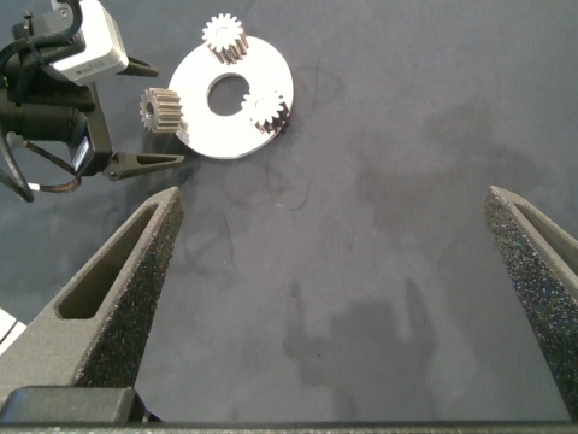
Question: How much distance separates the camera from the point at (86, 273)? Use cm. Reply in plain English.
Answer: The point at (86, 273) lies at roughly 8.6 centimeters from the camera.

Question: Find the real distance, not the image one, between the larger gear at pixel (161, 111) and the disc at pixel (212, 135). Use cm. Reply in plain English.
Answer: The larger gear at pixel (161, 111) and the disc at pixel (212, 135) are 5.3 centimeters apart.

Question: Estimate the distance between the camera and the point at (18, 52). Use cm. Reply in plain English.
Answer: In camera coordinates, the point at (18, 52) has a depth of 27.3 centimeters.

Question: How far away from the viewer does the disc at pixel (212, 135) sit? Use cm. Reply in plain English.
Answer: The disc at pixel (212, 135) lies at roughly 40.3 centimeters from the camera.

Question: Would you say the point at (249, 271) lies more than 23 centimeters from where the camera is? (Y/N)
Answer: Y

